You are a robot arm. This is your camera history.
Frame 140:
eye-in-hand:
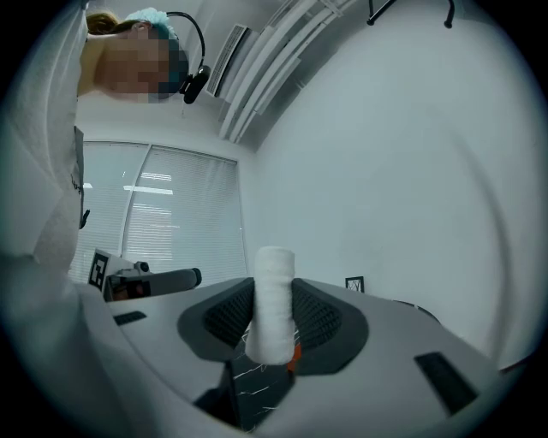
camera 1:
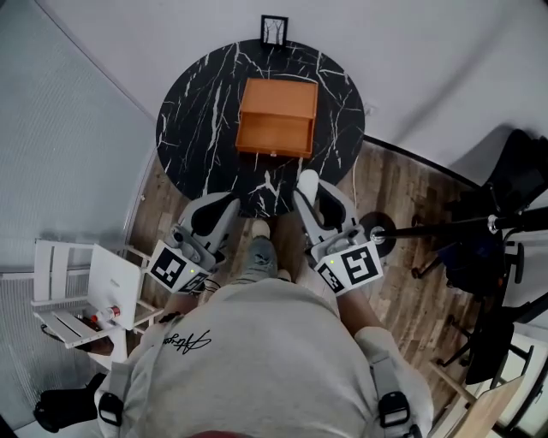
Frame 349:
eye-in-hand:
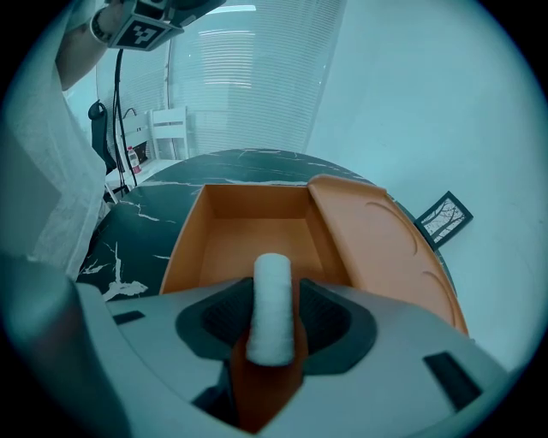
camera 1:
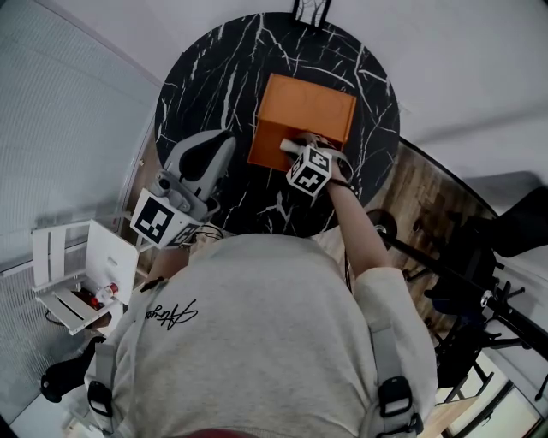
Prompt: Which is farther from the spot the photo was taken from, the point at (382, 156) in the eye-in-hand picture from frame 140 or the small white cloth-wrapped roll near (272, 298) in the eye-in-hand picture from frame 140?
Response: The more distant is the point at (382, 156) in the eye-in-hand picture from frame 140.

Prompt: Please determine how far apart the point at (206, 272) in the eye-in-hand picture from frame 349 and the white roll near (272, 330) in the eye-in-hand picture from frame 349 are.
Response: Somewhere around 0.09 metres.

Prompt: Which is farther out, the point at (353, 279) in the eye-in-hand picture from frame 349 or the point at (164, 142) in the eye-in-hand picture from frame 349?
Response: I'd go with the point at (164, 142) in the eye-in-hand picture from frame 349.

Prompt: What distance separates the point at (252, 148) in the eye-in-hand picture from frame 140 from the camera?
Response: Around 1.89 metres.

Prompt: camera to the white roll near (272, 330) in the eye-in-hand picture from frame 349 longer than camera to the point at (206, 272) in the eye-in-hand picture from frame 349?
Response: no

